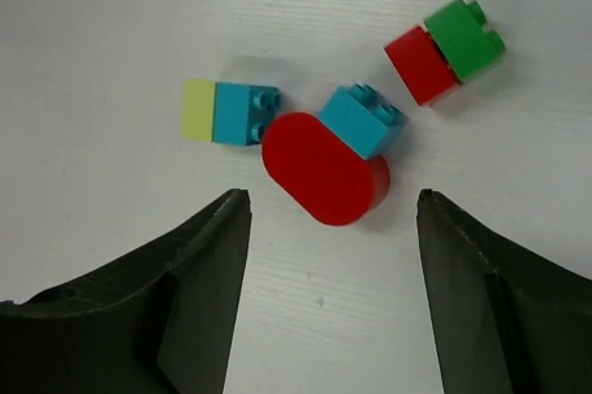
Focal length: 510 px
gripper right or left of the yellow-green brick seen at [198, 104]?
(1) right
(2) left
1

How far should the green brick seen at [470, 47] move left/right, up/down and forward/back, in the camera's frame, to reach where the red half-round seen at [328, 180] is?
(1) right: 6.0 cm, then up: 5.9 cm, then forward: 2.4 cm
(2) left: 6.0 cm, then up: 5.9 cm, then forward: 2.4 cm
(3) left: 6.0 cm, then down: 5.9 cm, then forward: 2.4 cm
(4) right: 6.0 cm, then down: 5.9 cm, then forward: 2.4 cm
3

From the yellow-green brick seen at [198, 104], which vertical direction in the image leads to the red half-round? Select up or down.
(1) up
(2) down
2

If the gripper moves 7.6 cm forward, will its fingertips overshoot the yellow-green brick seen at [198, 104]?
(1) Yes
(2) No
2

